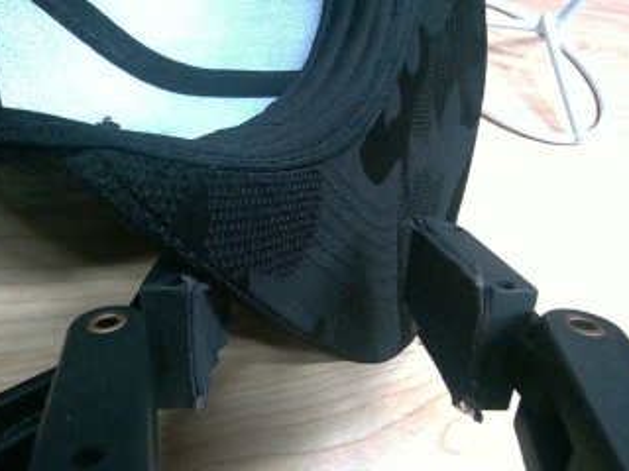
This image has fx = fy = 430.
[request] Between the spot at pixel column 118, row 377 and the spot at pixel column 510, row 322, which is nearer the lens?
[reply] the spot at pixel column 118, row 377
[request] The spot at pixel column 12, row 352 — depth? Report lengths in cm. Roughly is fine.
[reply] about 10 centimetres
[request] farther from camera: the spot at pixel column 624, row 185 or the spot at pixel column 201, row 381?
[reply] the spot at pixel column 624, row 185
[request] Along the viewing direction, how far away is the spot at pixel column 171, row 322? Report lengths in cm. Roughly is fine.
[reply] about 7 centimetres
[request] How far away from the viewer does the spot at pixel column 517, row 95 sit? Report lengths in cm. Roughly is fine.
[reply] about 25 centimetres
